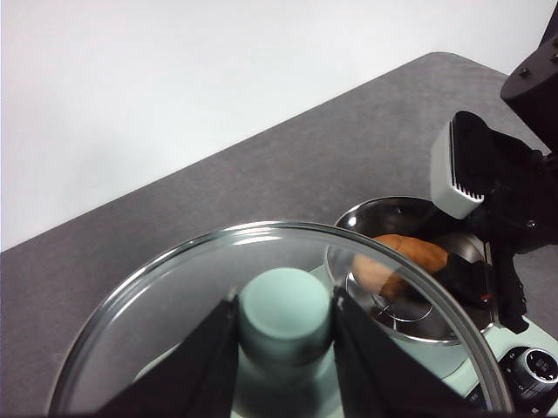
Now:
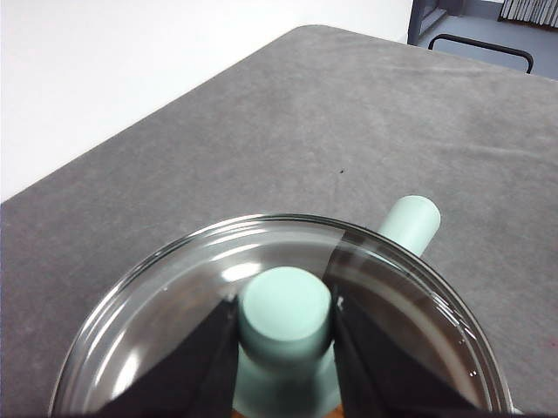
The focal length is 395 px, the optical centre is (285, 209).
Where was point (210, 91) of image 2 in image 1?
[355, 97]
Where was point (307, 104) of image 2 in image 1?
[429, 118]
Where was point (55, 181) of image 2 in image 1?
[250, 144]
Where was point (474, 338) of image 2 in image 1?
moved
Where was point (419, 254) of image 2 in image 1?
hidden
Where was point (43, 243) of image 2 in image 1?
[246, 181]
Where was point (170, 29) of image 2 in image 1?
[340, 50]
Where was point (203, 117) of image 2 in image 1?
[349, 116]
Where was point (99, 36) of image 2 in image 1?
[298, 52]
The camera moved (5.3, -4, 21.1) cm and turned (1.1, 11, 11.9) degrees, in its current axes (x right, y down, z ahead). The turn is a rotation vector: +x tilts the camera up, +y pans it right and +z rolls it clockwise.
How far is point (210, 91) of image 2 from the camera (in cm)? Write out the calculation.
In image 1: (355, 97)
Lens distortion: small
With the camera's turn undone = (355, 97) rotated by (-1.1, -11, -11.9) degrees = (255, 102)
Shift in x = 255 - 210 = 45 px
Pixels from centre = 255 - 285 = -30 px
Depth = (focal length * move right - pixels from centre * move ahead) / shift = (395 * 5.3 - (-30) * 21.1) / 45 = (2093.5 - (-633)) / 45 = 2726.5 / 45 = 60.6 cm
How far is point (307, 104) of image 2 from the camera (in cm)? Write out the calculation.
In image 1: (429, 118)
Lens distortion: small
With the camera's turn undone = (429, 118) rotated by (-1.1, -11, -11.9) degrees = (328, 111)
Shift in x = 328 - 307 = 21 px
Pixels from centre = 328 - 285 = 43 px
Depth = (focal length * move right - pixels from centre * move ahead) / shift = (395 * 5.3 - 43 * 21.1) / 21 = (2093.5 - 907.3) / 21 = 1186.2 / 21 = 56.5 cm
